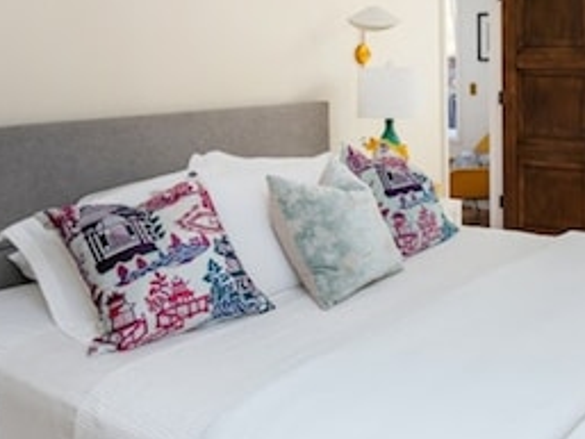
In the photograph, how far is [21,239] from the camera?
2539mm

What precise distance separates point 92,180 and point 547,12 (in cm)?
388

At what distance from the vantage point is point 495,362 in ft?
5.91

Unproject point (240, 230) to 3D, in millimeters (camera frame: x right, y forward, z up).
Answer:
(-169, 2693, -35)

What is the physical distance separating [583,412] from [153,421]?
90 centimetres

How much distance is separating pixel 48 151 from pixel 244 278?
0.94m

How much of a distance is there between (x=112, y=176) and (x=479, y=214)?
453 centimetres

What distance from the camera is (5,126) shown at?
284cm

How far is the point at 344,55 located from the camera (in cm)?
422

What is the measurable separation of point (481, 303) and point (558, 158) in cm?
375

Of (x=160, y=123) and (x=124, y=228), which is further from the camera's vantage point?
(x=160, y=123)

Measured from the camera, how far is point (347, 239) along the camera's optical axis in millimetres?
2608

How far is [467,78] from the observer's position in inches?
314

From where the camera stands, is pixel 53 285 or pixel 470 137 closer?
pixel 53 285

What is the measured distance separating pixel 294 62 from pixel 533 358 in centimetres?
248

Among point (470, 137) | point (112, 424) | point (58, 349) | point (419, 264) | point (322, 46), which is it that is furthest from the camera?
point (470, 137)

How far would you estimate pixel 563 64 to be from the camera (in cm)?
549

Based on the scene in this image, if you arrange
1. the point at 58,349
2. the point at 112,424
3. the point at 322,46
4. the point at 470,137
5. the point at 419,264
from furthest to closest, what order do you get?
1. the point at 470,137
2. the point at 322,46
3. the point at 419,264
4. the point at 58,349
5. the point at 112,424

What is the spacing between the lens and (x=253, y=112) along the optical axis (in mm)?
3655

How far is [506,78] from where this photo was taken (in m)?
5.85

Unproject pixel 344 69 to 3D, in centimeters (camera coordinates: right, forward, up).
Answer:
(29, 424, 83)

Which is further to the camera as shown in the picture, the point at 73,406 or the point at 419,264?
the point at 419,264

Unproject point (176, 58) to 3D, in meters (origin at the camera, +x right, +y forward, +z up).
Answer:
(-0.49, 3.42, 0.70)
